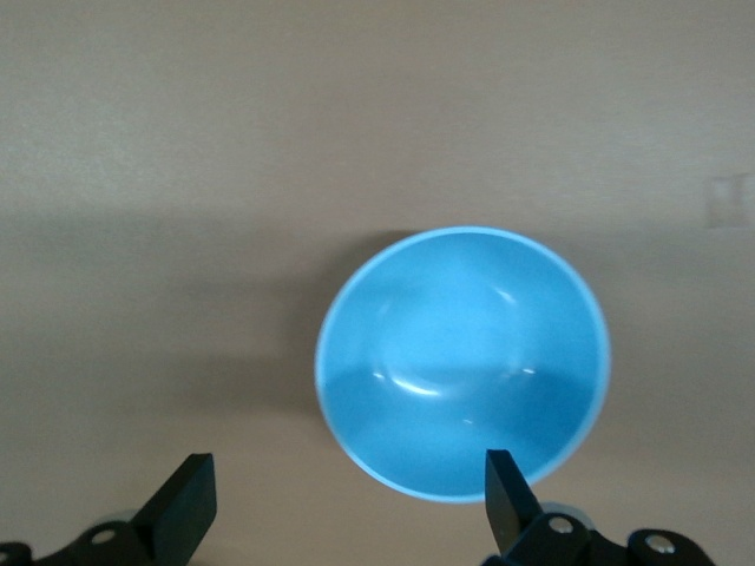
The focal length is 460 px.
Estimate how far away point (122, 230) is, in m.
0.25
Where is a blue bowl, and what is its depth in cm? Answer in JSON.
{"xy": [463, 347], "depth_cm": 26.4}
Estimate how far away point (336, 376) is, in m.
0.23
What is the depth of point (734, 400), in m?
0.28
